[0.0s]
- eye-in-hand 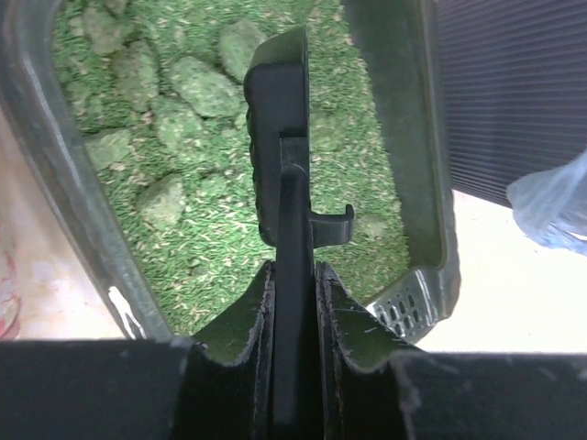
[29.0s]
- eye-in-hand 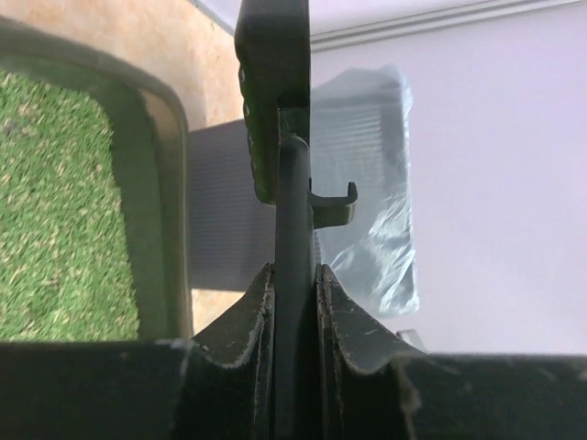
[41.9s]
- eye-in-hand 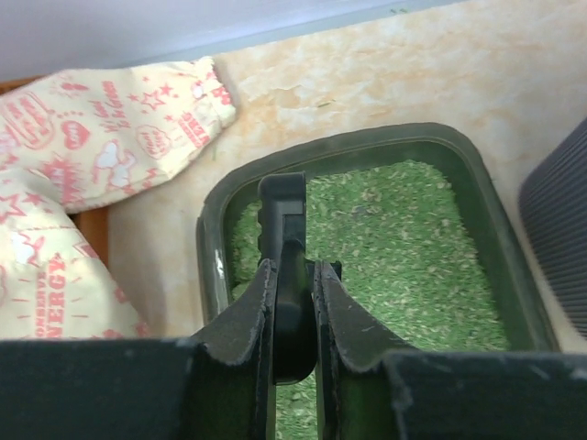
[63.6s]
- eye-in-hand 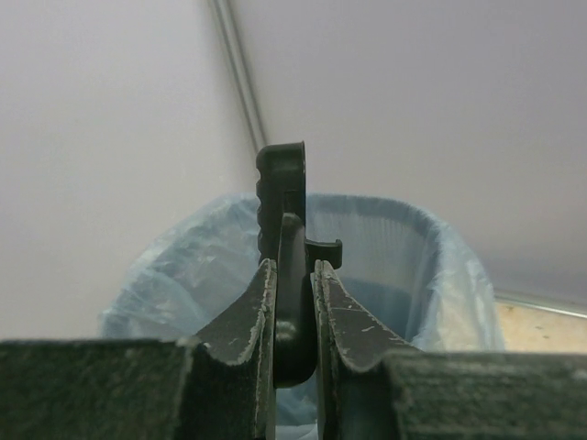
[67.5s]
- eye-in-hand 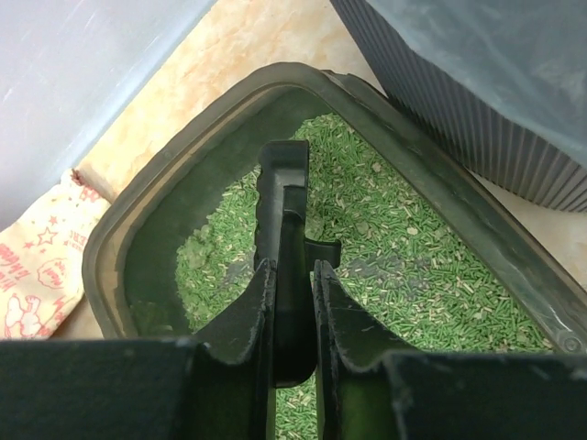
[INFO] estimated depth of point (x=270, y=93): 27.2 centimetres
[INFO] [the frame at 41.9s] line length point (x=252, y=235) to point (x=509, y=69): 33.5 centimetres
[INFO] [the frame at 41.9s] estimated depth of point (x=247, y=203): 39.2 centimetres
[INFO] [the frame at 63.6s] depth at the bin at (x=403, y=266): 36.6 centimetres
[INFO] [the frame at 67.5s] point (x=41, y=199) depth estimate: 45.8 centimetres
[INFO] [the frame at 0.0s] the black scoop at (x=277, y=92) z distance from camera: 14.4 centimetres
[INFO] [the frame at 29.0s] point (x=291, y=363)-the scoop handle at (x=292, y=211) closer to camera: point (x=291, y=363)
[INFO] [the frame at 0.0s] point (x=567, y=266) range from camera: 52.1 centimetres
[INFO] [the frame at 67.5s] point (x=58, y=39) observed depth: 39.7 centimetres
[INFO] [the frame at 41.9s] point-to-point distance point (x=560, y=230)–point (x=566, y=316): 8.9 centimetres
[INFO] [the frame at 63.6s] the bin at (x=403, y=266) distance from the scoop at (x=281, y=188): 20.4 centimetres
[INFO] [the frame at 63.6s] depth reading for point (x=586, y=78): 47.1 centimetres
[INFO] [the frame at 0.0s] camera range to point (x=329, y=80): 32.0 centimetres
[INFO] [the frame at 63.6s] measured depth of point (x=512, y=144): 55.6 centimetres
